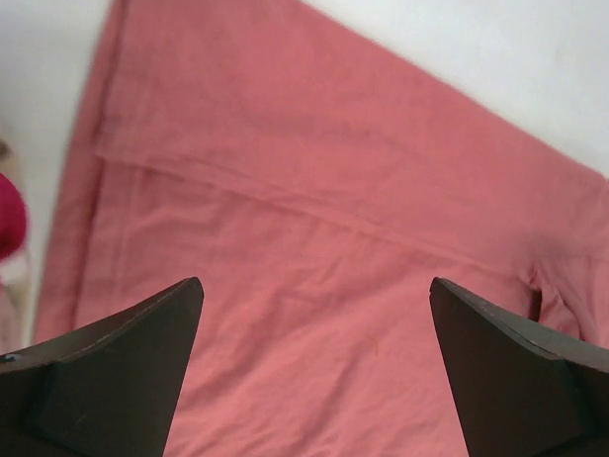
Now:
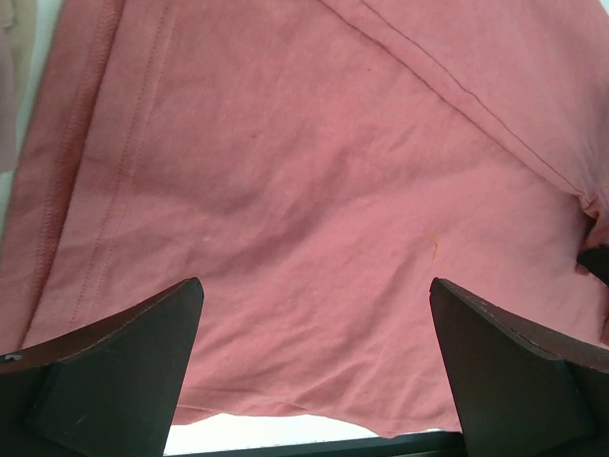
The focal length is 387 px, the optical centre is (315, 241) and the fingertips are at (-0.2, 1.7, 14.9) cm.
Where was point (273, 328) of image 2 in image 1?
[237, 437]
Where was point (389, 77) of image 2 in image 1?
[308, 231]
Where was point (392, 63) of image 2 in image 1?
[309, 221]
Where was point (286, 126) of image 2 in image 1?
[225, 288]
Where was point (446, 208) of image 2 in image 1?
[382, 314]
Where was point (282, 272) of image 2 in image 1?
[237, 395]
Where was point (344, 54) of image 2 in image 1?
[266, 226]
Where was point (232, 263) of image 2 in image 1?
[195, 398]
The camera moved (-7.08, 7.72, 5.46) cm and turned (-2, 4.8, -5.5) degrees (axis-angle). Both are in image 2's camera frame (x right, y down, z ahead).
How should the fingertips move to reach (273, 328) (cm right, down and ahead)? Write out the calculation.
Match in image 1: (237, 437)
Lens distortion: small
Corrected for the turn = (237, 437) rotated by (2, -4.8, 5.5) degrees = (186, 415)
Disparity in x = 186 - 273 = -87 px
Pixels from centre = 186 - 315 = -129 px
Depth = (focal length × move right - pixels from centre × move ahead) / disparity = (387 × (-7.08) - (-129) × 5.46) / (-87) = (-2739.96 - (-704.34)) / (-87) = -2035.62 / (-87) = 23.4 cm
Right of the camera = (x - centre x) × depth / focal length = (273 - 315) × 23.4 / 387 = -2.5 cm
Down from the camera = (y - centre y) × depth / focal length = (328 - 241) × 23.4 / 387 = 5.3 cm
From the fingertips = (right, down, depth) - fingertips = (-2.5, 5.3, 23.4) - (-0.2, 1.7, 14.9) = (-2.3, 3.6, 8.5) cm
Is that point where the fingertips would close? no
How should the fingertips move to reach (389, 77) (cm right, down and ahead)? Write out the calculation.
Match in image 1: (308, 231)
Lens distortion: small
Corrected for the turn = (308, 231) rotated by (2, -4.8, 5.5) degrees = (277, 215)
Disparity in y = 215 - 77 = 138 px
Pixels from centre = 215 - 241 = -26 px
Depth = (focal length × move down - pixels from centre × move ahead) / disparity = (387 × 7.72 - (-26) × 5.46) / 138 = (2987.64 - (-141.96)) / 138 = 3129.6 / 138 = 22.7 cm
Right of the camera = (x - centre x) × depth / focal length = (389 - 315) × 22.7 / 387 = 4.3 cm
Down from the camera = (y - centre y) × depth / focal length = (77 - 241) × 22.7 / 387 = -9.6 cm
From the fingertips = (right, down, depth) - fingertips = (4.3, -9.6, 22.7) - (-0.2, 1.7, 14.9) = (4.5, -11.3, 7.8) cm
Is that point where the fingertips would close? no
